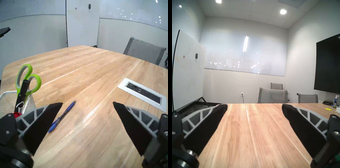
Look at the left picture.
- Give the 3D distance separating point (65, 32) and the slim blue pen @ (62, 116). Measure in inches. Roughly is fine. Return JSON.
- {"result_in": 97}
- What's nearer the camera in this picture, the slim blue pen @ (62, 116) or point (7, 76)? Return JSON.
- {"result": "slim blue pen @ (62, 116)"}
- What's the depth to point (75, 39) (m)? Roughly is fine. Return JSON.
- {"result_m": 2.15}
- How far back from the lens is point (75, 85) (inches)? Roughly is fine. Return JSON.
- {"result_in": 16}
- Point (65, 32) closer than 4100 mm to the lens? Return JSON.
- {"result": true}
